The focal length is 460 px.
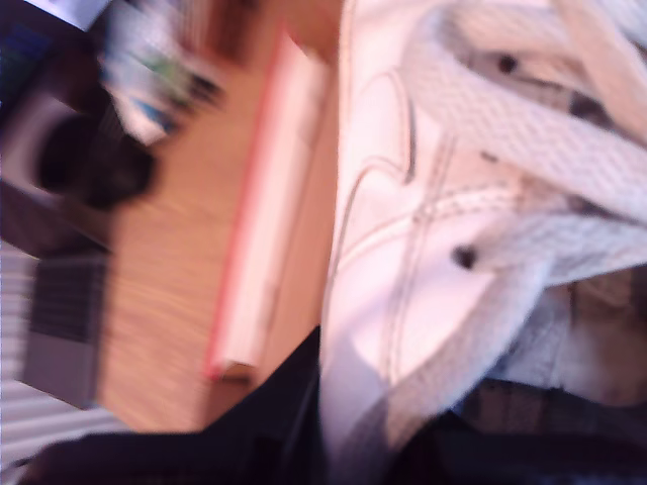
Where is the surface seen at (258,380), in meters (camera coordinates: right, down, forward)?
(-0.067, 0.131, 0.436)

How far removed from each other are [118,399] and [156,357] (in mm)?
104

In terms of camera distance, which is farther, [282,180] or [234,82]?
[234,82]

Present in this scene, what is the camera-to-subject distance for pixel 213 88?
1.894 feet

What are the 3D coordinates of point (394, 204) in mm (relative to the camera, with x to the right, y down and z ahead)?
(13, -8, 92)

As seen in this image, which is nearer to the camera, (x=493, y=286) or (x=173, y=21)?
(x=493, y=286)

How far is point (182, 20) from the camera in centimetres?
53.2

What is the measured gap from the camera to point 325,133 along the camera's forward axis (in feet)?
1.35

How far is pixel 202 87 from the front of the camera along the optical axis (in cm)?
57.2

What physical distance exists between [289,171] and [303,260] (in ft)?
0.28

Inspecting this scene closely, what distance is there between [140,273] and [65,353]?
0.21 meters

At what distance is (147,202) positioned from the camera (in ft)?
2.16

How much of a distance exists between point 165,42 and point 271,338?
1.182 ft

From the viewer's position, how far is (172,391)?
1.760 ft

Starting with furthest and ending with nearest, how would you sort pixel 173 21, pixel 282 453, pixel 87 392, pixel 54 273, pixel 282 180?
pixel 54 273
pixel 87 392
pixel 173 21
pixel 282 180
pixel 282 453

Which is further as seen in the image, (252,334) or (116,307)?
(116,307)

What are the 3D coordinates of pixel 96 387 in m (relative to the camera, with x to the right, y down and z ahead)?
(-0.334, 0.209, 0.663)

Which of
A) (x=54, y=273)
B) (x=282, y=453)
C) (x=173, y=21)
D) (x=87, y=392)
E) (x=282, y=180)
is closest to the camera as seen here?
(x=282, y=453)

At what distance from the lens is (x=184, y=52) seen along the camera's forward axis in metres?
0.54

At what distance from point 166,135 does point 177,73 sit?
117 millimetres

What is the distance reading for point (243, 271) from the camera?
0.42 m

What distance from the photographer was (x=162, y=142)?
65.8cm

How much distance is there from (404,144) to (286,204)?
33.3 centimetres
